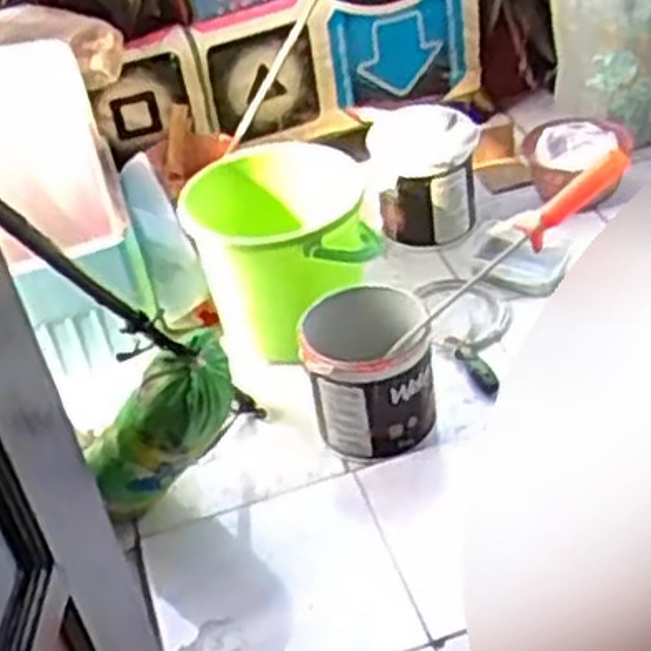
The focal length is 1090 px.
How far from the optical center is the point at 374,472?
1419 millimetres

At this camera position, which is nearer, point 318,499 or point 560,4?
point 318,499

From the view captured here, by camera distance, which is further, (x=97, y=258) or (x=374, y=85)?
(x=374, y=85)

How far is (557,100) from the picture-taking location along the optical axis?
2.092m

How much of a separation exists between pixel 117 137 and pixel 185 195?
273 millimetres

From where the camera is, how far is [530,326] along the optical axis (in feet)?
5.584

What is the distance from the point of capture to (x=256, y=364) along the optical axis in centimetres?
159.3

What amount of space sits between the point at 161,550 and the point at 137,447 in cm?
19.1

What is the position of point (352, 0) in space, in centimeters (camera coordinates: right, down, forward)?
(4.8, -56.4, 191.4)

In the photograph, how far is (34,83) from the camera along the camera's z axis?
1.552 m

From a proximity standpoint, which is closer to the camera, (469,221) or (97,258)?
(97,258)

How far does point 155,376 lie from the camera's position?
121.5cm

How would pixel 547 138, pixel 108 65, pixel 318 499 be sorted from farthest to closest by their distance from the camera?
pixel 547 138
pixel 108 65
pixel 318 499

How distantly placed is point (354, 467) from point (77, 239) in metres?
0.518

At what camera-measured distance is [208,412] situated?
1.232 meters

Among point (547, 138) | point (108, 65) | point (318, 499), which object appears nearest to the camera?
point (318, 499)

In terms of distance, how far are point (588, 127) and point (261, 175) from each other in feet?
2.159

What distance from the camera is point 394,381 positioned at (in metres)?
1.382

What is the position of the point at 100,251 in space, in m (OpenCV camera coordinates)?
(-0.307, -0.101, 1.507)

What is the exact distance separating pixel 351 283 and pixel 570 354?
1.327ft

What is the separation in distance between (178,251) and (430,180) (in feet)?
1.376

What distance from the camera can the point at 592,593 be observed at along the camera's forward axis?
152.7cm

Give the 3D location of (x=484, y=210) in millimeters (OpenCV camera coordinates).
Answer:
(271, -197, 1854)
